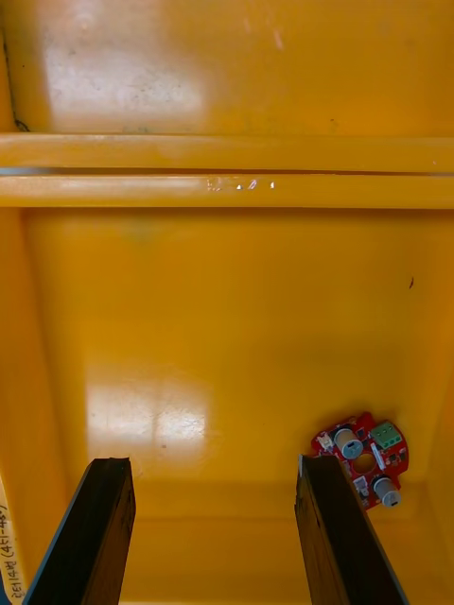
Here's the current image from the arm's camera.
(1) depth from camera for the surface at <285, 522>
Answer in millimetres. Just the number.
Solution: 320
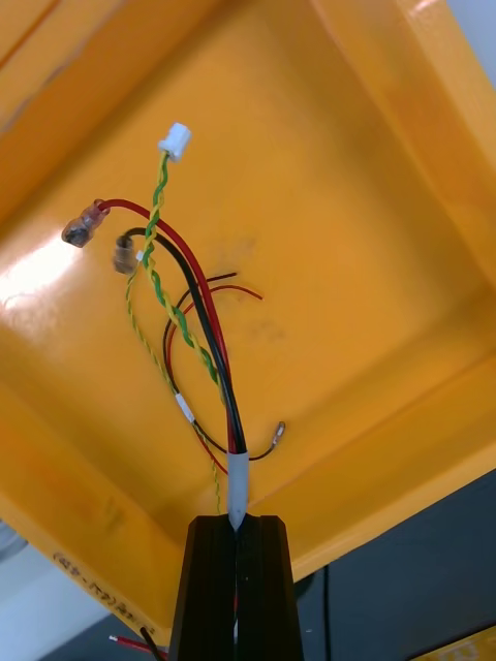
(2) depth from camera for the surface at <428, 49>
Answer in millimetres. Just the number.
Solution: 165
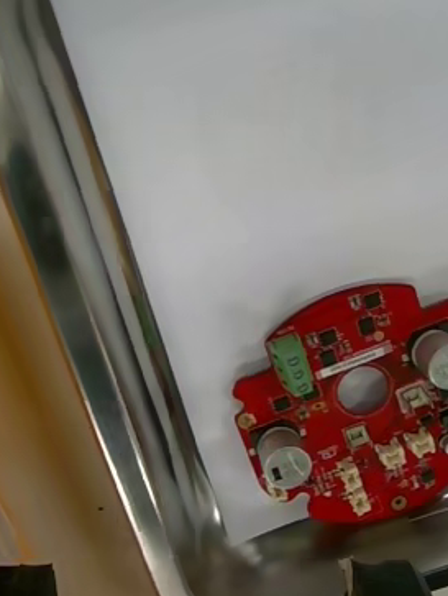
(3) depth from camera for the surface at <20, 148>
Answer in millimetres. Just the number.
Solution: 154
